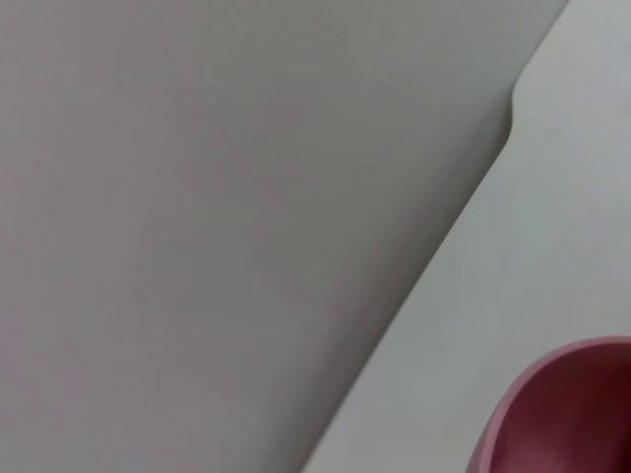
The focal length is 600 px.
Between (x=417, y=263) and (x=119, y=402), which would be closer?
(x=119, y=402)

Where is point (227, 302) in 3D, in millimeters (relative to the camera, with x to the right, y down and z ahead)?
(-48, 37, 354)

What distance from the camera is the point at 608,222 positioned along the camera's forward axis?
0.36 m

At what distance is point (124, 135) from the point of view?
28.5cm

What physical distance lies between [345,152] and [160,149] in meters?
0.12

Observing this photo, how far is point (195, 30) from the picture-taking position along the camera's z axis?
29.2 cm

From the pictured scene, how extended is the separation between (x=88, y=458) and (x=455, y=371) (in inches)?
8.55

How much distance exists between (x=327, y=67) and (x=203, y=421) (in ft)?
0.74

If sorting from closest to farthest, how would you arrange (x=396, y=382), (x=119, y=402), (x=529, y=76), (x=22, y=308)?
(x=22, y=308) → (x=119, y=402) → (x=396, y=382) → (x=529, y=76)

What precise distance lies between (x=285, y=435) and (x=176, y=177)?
208mm

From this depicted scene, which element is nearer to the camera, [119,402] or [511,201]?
[119,402]

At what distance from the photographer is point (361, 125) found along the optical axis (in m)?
0.38

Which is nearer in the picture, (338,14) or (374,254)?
(338,14)

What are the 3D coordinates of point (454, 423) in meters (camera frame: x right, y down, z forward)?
(0.086, 0.109, 0.357)

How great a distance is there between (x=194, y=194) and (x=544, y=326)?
0.701ft

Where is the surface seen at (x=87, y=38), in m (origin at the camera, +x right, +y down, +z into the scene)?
(-0.096, -0.087, 0.264)

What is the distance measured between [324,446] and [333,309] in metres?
0.09

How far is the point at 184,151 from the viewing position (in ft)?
1.00

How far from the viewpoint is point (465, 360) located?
0.37 metres

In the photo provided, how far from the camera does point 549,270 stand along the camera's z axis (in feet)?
1.20

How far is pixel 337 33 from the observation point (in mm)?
341

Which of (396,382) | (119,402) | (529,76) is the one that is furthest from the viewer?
(529,76)

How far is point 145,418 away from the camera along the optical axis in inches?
13.51
